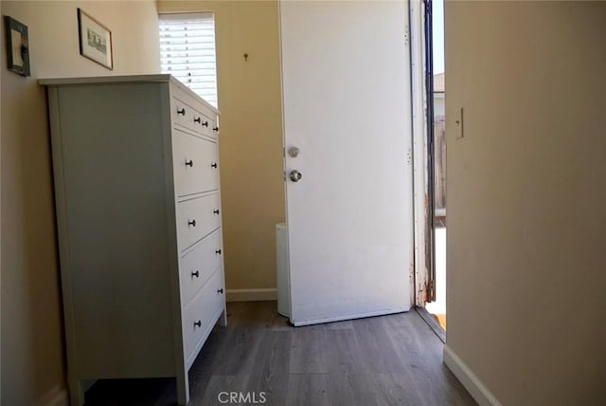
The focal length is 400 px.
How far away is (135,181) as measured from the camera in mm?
1543

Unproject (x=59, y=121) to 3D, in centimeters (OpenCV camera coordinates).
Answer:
(-93, -31, 151)

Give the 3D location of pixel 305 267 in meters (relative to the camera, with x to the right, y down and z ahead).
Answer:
(0.01, 0.39, 2.38)

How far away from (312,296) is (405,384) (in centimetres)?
83

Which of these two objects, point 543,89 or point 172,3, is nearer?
point 543,89

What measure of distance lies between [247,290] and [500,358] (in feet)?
6.21

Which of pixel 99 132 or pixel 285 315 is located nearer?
pixel 99 132

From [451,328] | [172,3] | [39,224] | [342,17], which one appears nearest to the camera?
[39,224]

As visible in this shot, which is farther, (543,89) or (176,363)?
(176,363)

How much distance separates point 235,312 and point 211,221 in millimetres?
840

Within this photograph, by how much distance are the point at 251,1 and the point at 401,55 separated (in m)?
1.15

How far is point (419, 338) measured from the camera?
2.15m

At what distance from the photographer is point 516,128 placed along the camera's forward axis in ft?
4.01

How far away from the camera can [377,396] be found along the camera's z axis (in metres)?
1.61

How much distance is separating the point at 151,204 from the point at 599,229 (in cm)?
142

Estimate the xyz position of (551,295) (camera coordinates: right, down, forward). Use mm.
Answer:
(674, 250, 1075)

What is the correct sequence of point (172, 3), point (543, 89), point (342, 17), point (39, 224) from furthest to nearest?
point (172, 3)
point (342, 17)
point (39, 224)
point (543, 89)

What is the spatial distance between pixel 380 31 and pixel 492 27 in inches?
44.3

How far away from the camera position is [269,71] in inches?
110

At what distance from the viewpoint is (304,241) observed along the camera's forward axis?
237cm

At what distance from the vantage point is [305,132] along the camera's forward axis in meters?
2.33

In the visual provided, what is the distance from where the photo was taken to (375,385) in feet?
5.57

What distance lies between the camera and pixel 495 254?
4.54 feet
